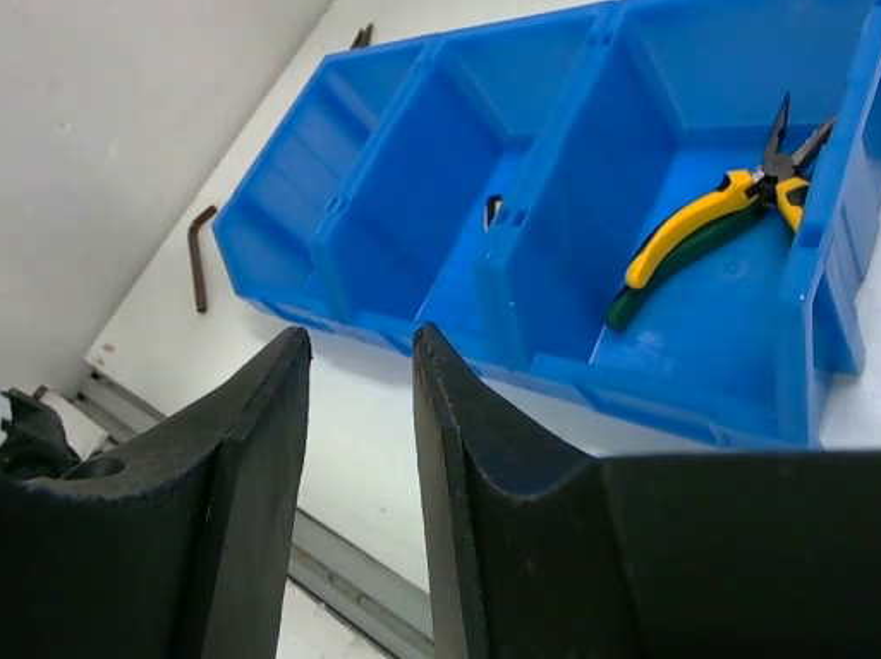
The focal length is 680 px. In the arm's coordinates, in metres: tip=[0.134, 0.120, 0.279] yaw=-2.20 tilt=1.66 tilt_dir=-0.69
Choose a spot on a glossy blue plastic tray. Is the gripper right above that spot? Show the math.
Glossy blue plastic tray: at (598, 114)
Where the gripper would land: (720, 641)
Gap right in the image ≈ 0.049 m (as if seen from straight overhead; perspective puts the point's pixel left of the landing spot)
Gap up in the image ≈ 0.252 m
Image right, in the arm's axes = (cos(yaw), sin(yaw)) = (cos(-2.20), sin(-2.20)) = (-0.589, -0.808)
Image up, in the arm's axes = (-sin(yaw), cos(yaw)) = (0.808, -0.589)
Move = gap right × image right + gap up × image up = 0.049 × (-0.589, -0.808) + 0.252 × (0.808, -0.589) = (0.175, -0.188) m
Target = tip + move = (0.134, 0.120) + (0.175, -0.188) = (0.309, -0.068) m
Distance to move = √(0.175² + (-0.188)²) = 0.257 m
Lined up (within 0.02 m)? 0.257 ≥ 0.02, so no
